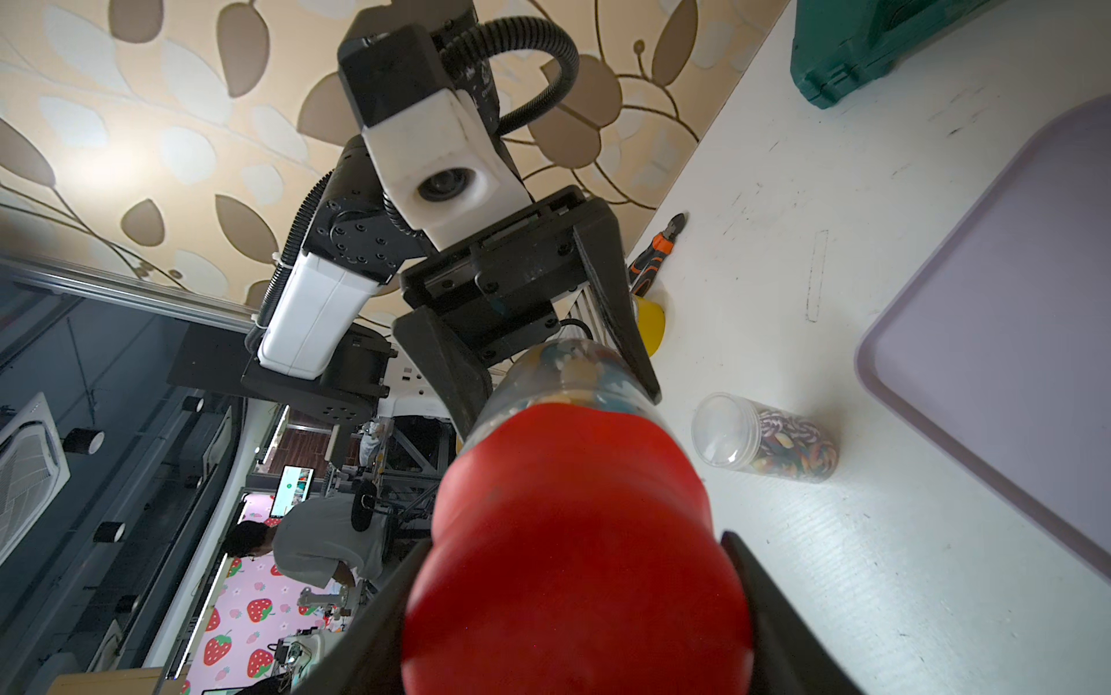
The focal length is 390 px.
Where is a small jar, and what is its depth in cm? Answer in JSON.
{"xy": [746, 435], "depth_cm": 27.8}
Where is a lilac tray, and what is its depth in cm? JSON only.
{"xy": [985, 353], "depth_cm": 26.2}
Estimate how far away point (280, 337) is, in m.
0.34
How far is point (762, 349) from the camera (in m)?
0.42
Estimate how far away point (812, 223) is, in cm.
39.9
